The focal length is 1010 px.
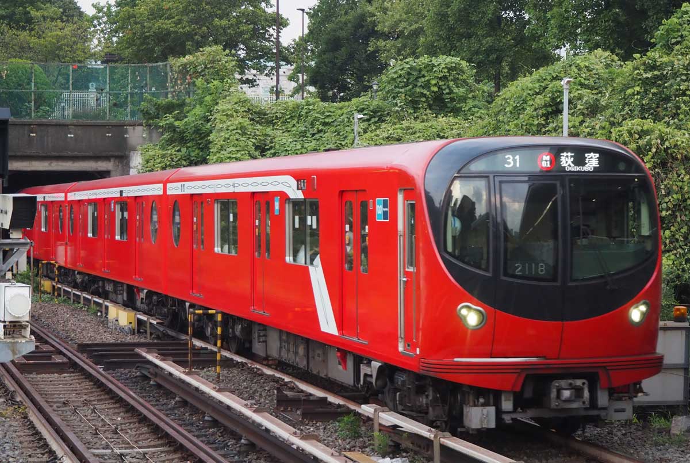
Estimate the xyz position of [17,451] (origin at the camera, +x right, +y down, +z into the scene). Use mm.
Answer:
(-2990, 2011, 9258)

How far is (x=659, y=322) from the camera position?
33.0 ft

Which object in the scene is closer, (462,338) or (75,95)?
(462,338)

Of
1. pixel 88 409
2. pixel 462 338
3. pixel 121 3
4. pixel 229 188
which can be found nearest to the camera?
pixel 462 338

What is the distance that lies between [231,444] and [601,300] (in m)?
3.72

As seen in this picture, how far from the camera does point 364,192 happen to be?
982cm

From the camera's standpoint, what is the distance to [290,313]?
39.3 feet

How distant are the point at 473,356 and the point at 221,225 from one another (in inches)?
277

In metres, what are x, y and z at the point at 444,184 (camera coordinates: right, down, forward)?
(0.83, -0.39, 8.42)

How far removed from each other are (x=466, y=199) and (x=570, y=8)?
2945 centimetres

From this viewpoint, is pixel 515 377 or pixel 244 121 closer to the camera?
pixel 515 377

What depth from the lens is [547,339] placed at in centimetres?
845

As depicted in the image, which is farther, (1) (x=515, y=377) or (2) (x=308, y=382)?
(2) (x=308, y=382)

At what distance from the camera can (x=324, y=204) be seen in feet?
35.7

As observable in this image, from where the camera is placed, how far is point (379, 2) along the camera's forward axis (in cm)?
6425

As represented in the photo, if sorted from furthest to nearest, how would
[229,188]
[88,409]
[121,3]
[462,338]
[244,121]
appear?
[121,3] → [244,121] → [229,188] → [88,409] → [462,338]

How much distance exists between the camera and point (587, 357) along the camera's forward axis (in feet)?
28.2

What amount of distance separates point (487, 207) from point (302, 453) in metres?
2.60

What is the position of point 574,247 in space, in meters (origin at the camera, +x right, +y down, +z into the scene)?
(1.93, 0.13, 8.52)

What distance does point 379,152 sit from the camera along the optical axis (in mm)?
9883

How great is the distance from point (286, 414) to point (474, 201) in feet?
11.0

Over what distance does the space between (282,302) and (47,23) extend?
6634cm

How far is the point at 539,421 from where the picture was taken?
32.3ft
